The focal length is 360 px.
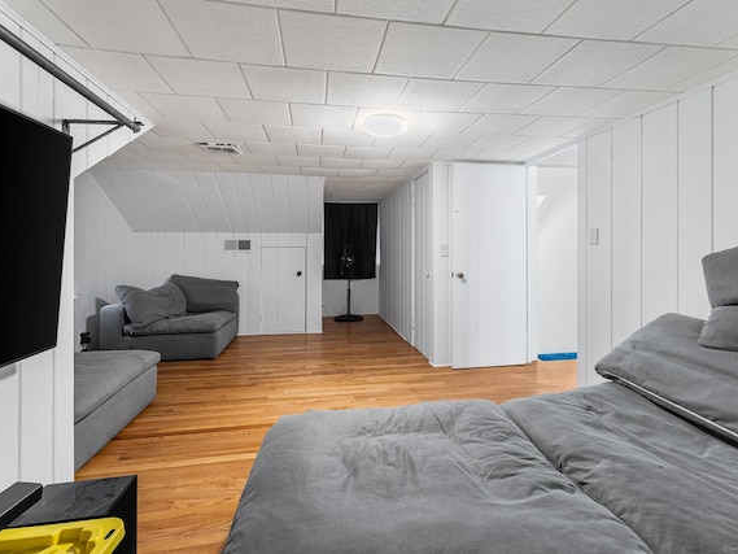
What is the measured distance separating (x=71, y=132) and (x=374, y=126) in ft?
5.94

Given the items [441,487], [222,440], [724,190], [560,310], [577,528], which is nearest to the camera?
[577,528]

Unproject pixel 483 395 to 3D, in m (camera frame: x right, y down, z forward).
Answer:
(1.07, 1.10, 3.34)

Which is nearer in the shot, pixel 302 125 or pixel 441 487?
pixel 441 487

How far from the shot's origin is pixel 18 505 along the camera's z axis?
1073 mm

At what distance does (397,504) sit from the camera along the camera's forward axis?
0.91 metres

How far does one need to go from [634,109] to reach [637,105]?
0.25ft

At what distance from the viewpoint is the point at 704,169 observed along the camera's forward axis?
2.16 meters

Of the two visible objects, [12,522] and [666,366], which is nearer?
[12,522]

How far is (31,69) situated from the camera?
1.57 meters

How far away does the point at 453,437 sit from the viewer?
130cm

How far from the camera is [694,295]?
7.32ft

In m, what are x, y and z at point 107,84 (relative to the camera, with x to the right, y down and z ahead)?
(-1.59, -1.17, 2.23)

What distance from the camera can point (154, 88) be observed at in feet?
7.47

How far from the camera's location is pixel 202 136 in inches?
128

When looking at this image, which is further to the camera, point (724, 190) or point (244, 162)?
point (244, 162)

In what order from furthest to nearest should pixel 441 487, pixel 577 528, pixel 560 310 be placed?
pixel 560 310
pixel 441 487
pixel 577 528

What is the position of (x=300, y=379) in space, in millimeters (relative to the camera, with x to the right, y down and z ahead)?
(-712, 1067, 3770)

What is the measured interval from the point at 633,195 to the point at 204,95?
312cm

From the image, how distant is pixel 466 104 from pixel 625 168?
136 cm

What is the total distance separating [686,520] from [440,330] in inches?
135

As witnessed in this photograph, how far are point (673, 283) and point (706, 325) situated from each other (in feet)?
3.48

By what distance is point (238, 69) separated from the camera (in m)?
2.03
